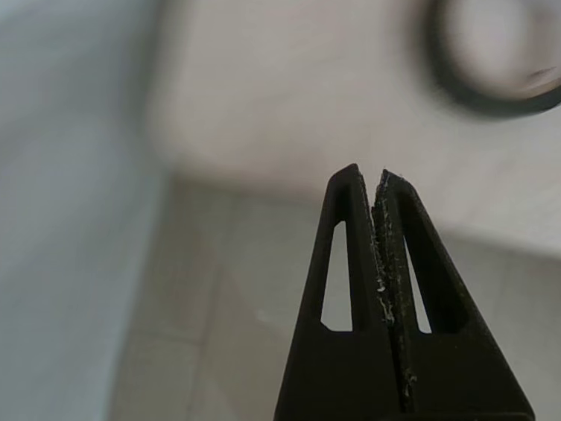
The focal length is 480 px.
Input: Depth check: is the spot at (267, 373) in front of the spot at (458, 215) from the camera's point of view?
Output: nope
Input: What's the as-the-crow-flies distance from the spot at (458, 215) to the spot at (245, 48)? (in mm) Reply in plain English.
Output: Around 93 mm.
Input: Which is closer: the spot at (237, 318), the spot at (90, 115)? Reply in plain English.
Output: The spot at (90, 115) sits closer.
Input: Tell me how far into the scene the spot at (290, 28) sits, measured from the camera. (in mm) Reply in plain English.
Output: It's about 161 mm away.
